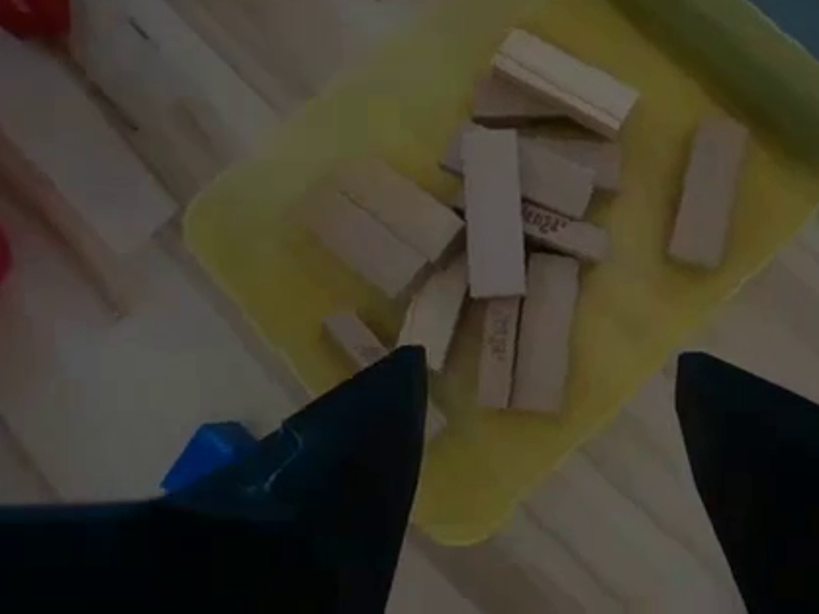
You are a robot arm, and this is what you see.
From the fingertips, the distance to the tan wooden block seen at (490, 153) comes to 20 cm.
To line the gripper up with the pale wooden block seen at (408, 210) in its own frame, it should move 5 cm to the left and 3 cm down.
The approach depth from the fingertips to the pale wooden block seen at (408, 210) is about 20 cm.
